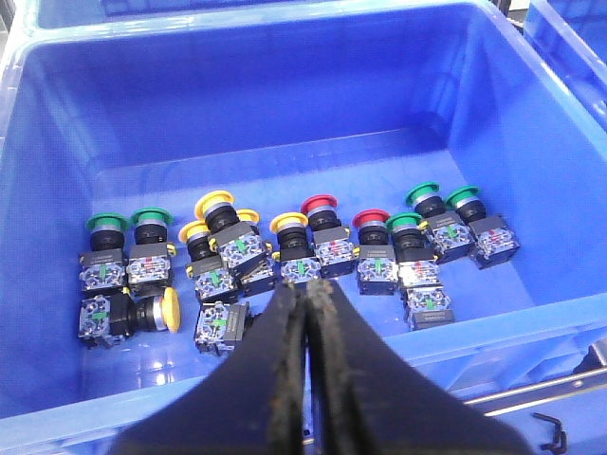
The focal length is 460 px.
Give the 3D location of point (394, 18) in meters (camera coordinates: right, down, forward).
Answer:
(0.084, -0.176, 0.438)

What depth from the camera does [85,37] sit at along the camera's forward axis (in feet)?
1.290

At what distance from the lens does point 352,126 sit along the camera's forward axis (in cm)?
54.1

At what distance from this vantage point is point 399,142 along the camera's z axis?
0.551m

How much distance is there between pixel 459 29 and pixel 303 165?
21.0 cm

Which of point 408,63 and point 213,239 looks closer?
point 213,239

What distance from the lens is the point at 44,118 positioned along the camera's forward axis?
0.396 metres

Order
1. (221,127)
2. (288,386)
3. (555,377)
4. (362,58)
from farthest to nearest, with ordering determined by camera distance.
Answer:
(221,127) → (362,58) → (555,377) → (288,386)

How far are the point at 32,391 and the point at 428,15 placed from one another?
44.0cm

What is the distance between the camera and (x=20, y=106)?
354mm

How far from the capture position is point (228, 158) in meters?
0.527

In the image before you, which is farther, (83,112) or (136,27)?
(83,112)

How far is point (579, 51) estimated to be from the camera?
1.314 feet

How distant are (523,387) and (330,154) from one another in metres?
0.297

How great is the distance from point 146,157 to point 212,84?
12.0 centimetres

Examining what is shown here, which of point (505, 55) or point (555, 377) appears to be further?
point (505, 55)

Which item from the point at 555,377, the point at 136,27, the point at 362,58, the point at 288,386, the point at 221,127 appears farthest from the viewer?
the point at 221,127

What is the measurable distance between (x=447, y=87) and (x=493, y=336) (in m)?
0.337

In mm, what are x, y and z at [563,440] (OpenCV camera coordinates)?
(199, 180, 359)

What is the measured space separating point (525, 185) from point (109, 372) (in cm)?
38.7

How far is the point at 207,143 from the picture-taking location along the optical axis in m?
0.512

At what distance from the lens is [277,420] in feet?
0.189

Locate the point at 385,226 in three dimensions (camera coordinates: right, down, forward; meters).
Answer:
(0.078, 0.019, 0.447)
